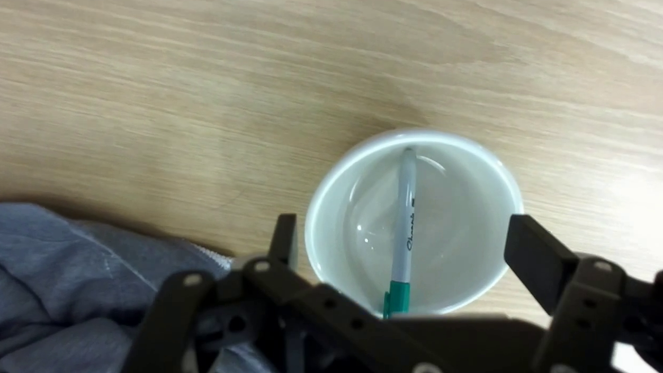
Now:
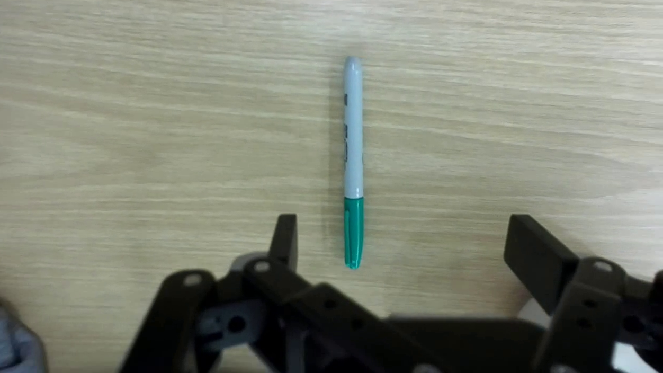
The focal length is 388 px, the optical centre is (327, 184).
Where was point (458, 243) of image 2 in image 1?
[299, 92]
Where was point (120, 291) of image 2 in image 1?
out of view
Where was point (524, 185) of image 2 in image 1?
[368, 37]
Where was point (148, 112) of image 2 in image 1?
out of view
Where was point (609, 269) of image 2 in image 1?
on the gripper
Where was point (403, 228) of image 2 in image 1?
[243, 67]
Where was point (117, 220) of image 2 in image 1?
out of view
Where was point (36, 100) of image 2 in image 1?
out of view
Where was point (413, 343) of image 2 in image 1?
on the gripper
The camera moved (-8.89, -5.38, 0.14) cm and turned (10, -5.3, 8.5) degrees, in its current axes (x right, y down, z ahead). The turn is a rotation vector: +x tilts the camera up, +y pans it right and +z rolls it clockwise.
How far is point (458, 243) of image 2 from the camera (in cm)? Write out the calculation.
Match in image 1: (299, 92)
Lens distortion: small
With the camera's turn undone = (299, 92) rotated by (-10, 5.3, -8.5) degrees = (327, 164)
Shift in x = 327 - 458 = -131 px
Pixels from centre = 327 - 327 = 0 px
Depth = (focal length * move right - pixels from centre * move ahead) / shift = (388 * (-8.89) - 0 * 0.14) / (-131) = (-3449.32 - 0) / (-131) = -3449.32 / (-131) = 26.3 cm
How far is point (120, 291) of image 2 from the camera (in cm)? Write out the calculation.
Match in image 1: out of view, so can't triangulate
Depth by eye ≈ 28.5 cm
